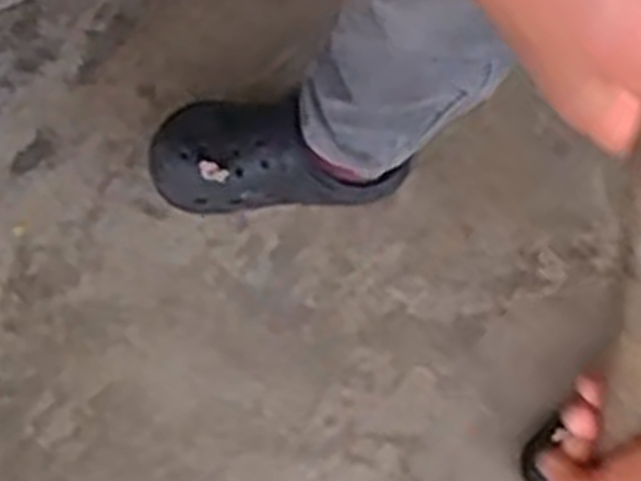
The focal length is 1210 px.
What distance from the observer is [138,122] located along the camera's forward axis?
1278 mm

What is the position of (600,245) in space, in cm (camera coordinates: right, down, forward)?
(27.6, 0.6, 119.0)

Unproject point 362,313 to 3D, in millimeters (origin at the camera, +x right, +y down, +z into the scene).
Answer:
(42, 72, 1196)

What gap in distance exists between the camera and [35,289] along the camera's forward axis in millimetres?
1216

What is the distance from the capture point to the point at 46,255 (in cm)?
122.8

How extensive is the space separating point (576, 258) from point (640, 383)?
724 mm

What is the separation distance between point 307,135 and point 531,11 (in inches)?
31.05

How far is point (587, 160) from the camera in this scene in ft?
4.10

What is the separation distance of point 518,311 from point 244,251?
27.9cm

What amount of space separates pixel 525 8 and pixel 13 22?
1.07 m

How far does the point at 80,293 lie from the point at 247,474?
9.86 inches

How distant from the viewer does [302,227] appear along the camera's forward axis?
48.40 inches

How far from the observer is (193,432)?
1158 mm

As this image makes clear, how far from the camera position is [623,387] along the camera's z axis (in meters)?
0.48

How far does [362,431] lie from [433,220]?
0.749ft

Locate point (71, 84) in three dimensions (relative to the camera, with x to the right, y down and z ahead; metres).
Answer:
(-0.259, -0.162, 1.294)

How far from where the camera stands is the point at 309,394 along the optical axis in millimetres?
1167

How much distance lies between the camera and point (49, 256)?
1.23m
